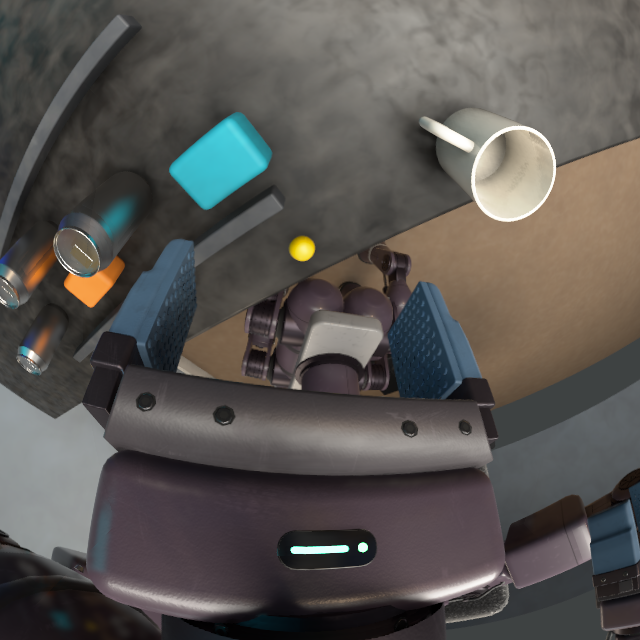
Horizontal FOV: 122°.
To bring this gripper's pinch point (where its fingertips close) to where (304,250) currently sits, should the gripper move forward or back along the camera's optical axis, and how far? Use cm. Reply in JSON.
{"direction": "forward", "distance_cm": 19.8}

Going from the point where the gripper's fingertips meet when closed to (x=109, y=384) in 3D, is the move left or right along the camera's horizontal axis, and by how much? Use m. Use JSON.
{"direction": "left", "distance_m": 0.046}

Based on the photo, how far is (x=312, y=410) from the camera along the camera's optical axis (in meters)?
0.066

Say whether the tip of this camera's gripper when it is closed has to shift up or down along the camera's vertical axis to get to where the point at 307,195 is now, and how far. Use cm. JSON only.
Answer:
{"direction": "up", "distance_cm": 12.1}

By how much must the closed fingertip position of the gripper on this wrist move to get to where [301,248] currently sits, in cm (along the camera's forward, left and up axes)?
(19.7, 1.3, 6.7)

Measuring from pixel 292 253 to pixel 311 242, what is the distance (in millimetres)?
25

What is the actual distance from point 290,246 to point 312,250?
2.5cm

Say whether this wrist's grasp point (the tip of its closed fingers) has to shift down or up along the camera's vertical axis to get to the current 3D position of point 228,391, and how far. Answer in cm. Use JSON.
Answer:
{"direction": "down", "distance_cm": 2.8}

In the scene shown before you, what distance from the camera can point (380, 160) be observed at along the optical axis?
0.902ft

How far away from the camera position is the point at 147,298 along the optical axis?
3.24 inches

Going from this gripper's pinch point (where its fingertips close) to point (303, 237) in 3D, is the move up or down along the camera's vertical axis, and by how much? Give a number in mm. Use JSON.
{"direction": "up", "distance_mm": 81}

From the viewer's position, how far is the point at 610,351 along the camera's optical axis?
6.603 ft

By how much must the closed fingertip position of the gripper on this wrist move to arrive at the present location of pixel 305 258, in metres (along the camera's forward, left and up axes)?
(0.205, 0.009, 0.058)

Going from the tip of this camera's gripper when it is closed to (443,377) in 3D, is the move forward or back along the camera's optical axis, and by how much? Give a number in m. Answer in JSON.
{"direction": "back", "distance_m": 0.032}

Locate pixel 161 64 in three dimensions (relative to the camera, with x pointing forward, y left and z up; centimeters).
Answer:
(18.3, 14.9, 24.0)

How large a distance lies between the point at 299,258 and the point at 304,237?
0.025 metres

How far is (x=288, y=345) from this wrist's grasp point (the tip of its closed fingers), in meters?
0.695

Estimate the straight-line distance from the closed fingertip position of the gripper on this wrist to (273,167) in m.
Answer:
0.210

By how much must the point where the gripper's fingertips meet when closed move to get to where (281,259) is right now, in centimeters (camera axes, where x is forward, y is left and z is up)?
(23.5, 4.0, 6.3)

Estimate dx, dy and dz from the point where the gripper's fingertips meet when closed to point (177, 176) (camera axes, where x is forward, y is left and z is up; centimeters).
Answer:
(9.9, 12.1, 11.8)
